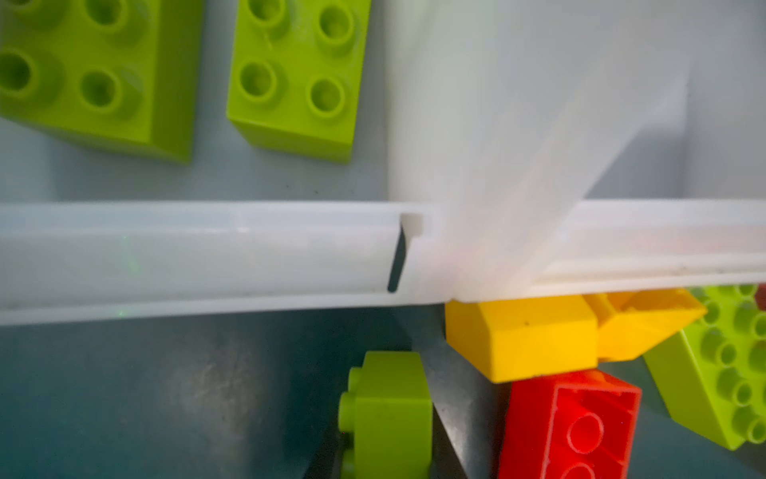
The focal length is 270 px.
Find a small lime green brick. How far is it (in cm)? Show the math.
Location: (387, 410)
Endpoints: (338, 414), (432, 414)
Size in pixels = 432 - 338 = 94 px
True size ≈ 2.4 cm
Distance = focal length * true size / size in pixels = 270 * 2.4 / 94 = 6.9 cm
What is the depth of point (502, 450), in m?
0.103
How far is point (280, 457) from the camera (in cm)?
9.3
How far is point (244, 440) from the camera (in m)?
0.091
